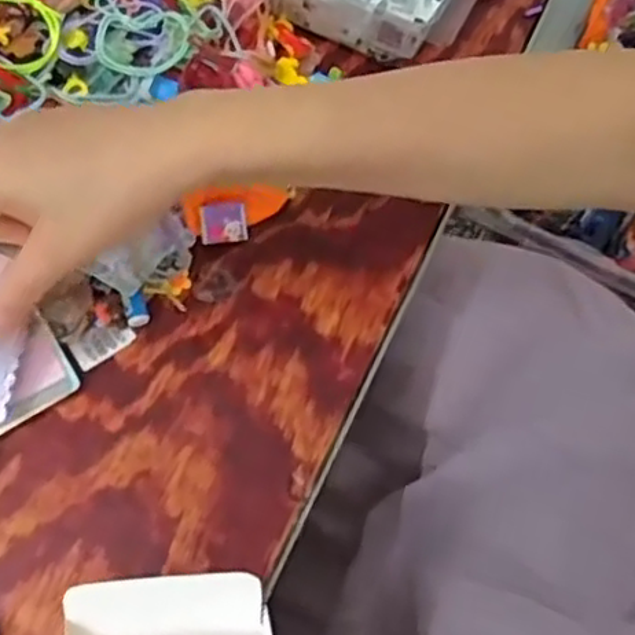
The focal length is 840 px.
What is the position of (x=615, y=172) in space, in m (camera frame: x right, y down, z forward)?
(0.128, -0.064, 0.368)

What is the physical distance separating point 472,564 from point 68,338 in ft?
0.79

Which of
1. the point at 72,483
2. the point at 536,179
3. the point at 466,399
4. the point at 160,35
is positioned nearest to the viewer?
the point at 536,179

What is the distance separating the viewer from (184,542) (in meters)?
0.41

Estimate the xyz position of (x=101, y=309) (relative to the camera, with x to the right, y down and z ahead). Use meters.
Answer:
(-0.116, -0.004, 0.446)

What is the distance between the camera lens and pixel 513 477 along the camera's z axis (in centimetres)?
46.5

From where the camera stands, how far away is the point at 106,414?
432 mm

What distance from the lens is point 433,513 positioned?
0.52 meters

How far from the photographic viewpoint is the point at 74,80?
445mm

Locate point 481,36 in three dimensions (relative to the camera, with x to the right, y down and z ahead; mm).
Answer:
(109, -187, 547)

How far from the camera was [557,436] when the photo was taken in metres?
0.45

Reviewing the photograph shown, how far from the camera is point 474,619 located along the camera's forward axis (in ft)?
1.43

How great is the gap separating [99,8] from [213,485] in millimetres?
272

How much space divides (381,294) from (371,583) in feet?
0.57

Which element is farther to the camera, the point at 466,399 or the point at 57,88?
the point at 466,399

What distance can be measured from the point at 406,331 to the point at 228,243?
0.14 metres

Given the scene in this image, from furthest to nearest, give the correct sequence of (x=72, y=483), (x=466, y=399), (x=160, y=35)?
(x=466, y=399) > (x=160, y=35) > (x=72, y=483)

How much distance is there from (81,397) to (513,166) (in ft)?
0.79

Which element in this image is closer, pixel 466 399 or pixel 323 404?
pixel 323 404

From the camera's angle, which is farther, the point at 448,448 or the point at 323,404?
the point at 448,448

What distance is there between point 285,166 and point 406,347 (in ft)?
0.69

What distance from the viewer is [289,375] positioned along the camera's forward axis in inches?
17.73

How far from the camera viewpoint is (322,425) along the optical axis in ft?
1.45
